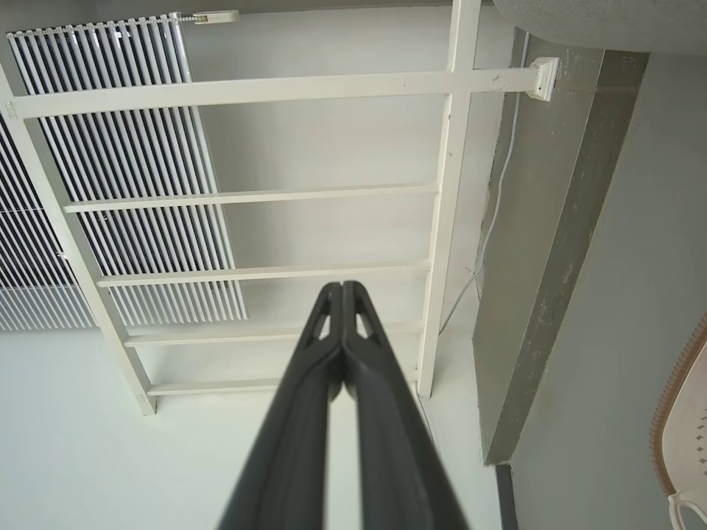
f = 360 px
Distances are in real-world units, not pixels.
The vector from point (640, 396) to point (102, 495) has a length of 138.1 cm.
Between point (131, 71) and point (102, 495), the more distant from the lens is point (102, 495).
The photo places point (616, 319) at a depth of 65.8 cm.
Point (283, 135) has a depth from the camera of 94.9 cm.
